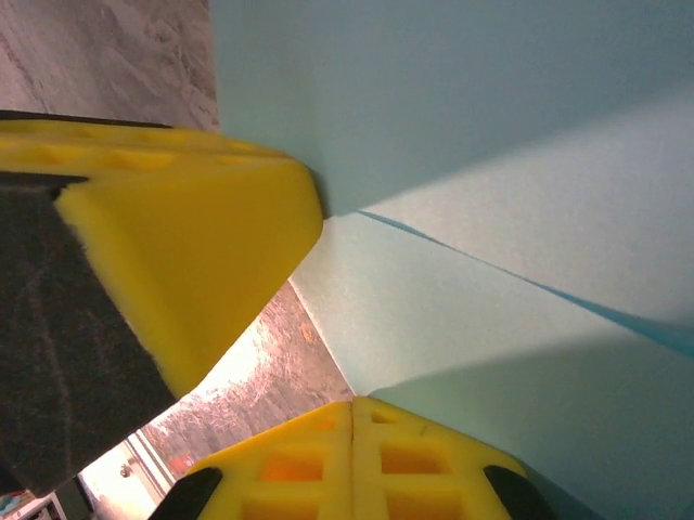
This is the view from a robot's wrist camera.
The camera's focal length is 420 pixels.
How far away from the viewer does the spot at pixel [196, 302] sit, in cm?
Roughly 6 cm from the viewpoint.
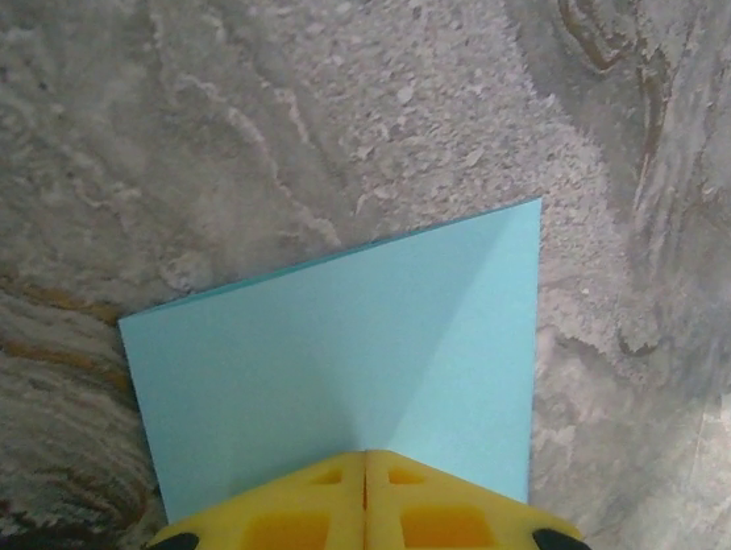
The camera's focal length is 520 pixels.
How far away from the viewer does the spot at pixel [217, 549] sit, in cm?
Roughly 6 cm from the viewpoint.
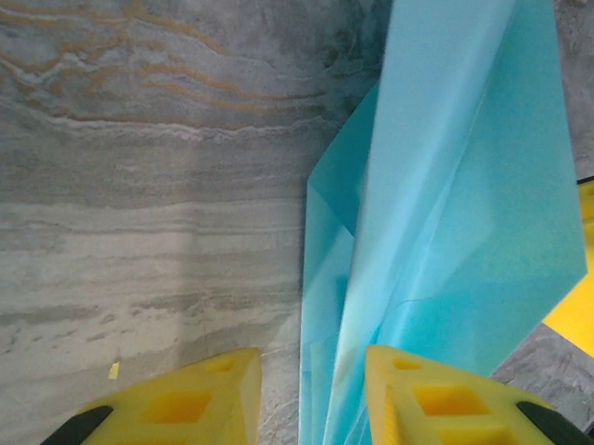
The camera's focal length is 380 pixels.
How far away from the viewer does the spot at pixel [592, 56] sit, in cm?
Roughly 17 cm from the viewpoint.
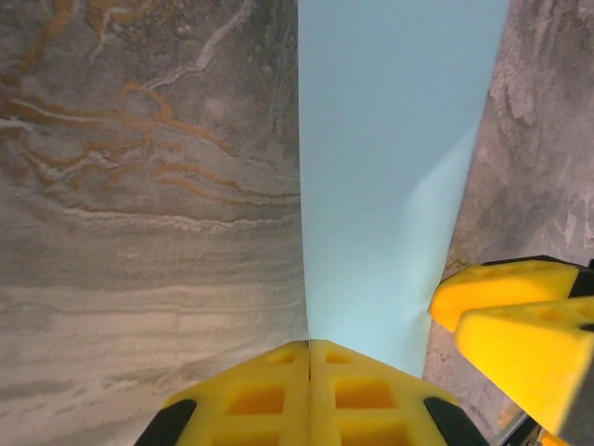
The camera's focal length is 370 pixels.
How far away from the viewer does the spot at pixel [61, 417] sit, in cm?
Roughly 7 cm from the viewpoint.
